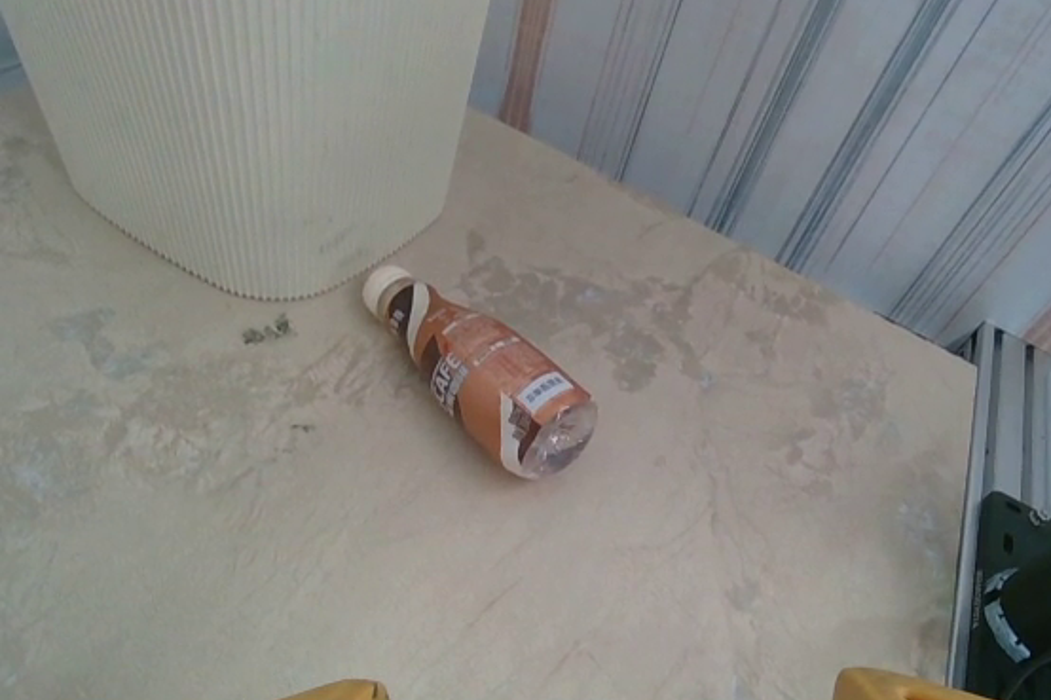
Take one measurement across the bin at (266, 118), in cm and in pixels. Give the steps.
True size: about 22.6 cm
Edges: (55, 143), (456, 143)
Size in the image = 456 - 55 = 401 px
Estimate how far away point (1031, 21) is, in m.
0.509
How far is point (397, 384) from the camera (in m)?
0.431
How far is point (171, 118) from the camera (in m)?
0.343
